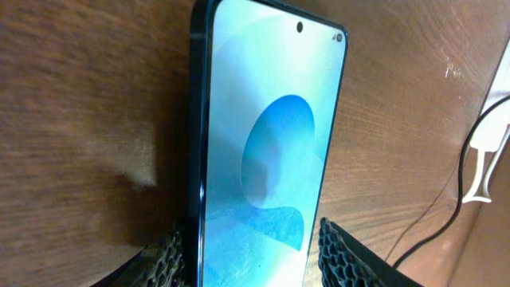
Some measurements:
* **forward distance from the fingertips along the tool axis to the phone located at (x=268, y=50):** 0.5 inches.
* **lateral and vertical TCP move to the phone located at (x=268, y=50):** 0.2 inches to the right; 2.5 inches up.
